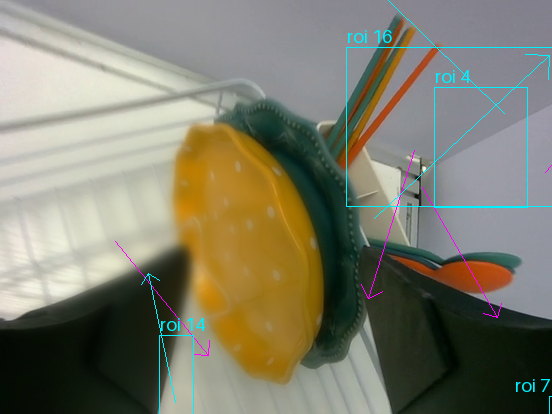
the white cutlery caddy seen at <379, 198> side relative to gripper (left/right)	right
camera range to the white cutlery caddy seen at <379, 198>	27.9 cm
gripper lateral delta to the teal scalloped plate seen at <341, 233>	3.9 cm right
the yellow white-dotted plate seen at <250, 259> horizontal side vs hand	left
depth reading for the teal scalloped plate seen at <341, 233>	19.5 cm
